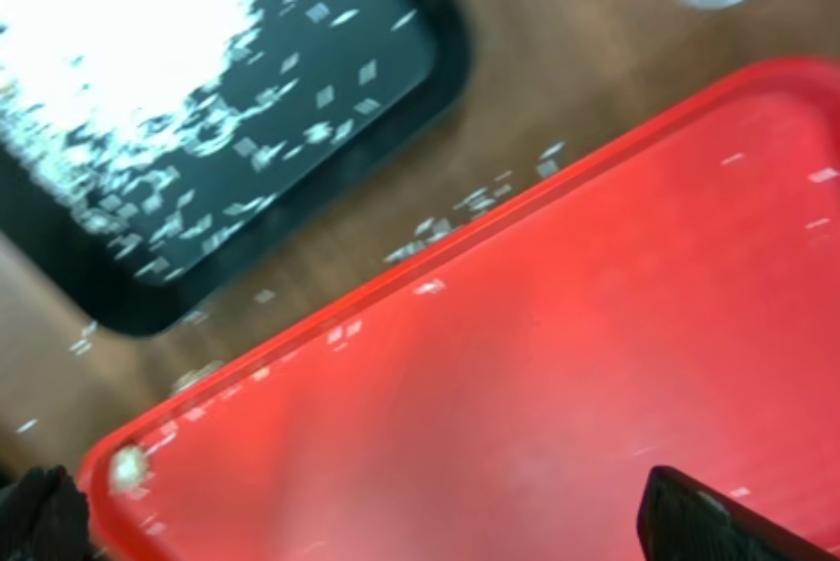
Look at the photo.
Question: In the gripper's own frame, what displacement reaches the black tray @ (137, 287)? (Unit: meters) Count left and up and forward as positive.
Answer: [0.103, -0.043, 0.168]

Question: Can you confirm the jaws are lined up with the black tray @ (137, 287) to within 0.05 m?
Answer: No.

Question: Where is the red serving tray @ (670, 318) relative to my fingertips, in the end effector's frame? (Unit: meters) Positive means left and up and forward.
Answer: [-0.148, -0.061, 0.173]

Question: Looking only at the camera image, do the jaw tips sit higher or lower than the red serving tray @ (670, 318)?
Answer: Lower.

